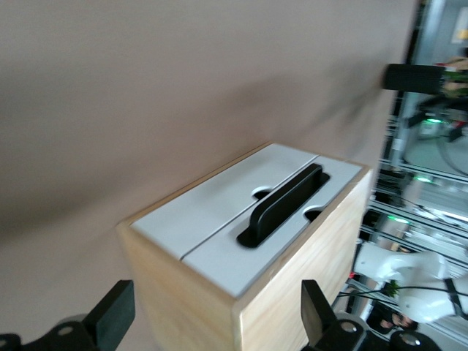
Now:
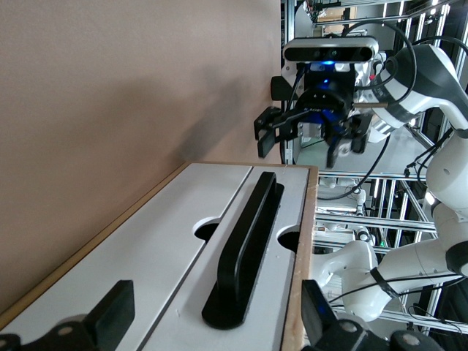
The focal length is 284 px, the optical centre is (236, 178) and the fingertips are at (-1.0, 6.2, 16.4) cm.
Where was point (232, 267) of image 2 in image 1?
[257, 217]
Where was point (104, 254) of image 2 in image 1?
[195, 192]
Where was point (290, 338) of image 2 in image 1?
[277, 264]
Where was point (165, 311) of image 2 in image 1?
[219, 230]
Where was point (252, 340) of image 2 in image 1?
[257, 258]
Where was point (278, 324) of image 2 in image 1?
[275, 255]
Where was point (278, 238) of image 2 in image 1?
[305, 212]
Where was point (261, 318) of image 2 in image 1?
[267, 250]
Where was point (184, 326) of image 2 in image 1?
[226, 240]
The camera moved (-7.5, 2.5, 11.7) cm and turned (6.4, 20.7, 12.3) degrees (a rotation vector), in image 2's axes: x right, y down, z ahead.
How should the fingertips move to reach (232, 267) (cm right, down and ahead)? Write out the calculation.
Same point in image 1: (257, 217)
Lens distortion: small
Corrected for the turn = (257, 217) rotated by (-6.4, -20.7, -12.3) degrees = (164, 258)
Disparity in x = 164 - 232 = -68 px
Pixels from centre = 164 - 236 = -72 px
Depth = (focal length * move right - pixels from centre * move ahead) / disparity = (284 * (-7.5) - (-72) * 11.7) / (-68) = (-2130 - (-842.4)) / (-68) = -1287.6 / (-68) = 18.9 cm
Right of the camera = (x - centre x) * depth / focal length = (232 - 236) * 18.9 / 284 = -0.3 cm
Down from the camera = (y - centre y) * depth / focal length = (267 - 178) * 18.9 / 284 = 5.9 cm
Offset = (right, down, depth) - fingertips = (-0.3, 5.9, 18.9) - (-1.0, 6.2, 16.4) = (0.7, -0.3, 2.5) cm
Would the fingertips close on that exact spot? no
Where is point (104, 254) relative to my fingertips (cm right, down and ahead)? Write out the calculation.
Same point in image 1: (195, 192)
Lens distortion: small, but there's too little parallax to triangulate reliably
Depth by eye: about 27.2 cm
Right of the camera: about -12.8 cm
Down from the camera: about 7.3 cm
Offset = (right, down, depth) - fingertips = (-12.8, 7.3, 27.2) - (-1.0, 6.2, 16.4) = (-11.8, 1.1, 10.8) cm
Would the fingertips close on that exact spot? no
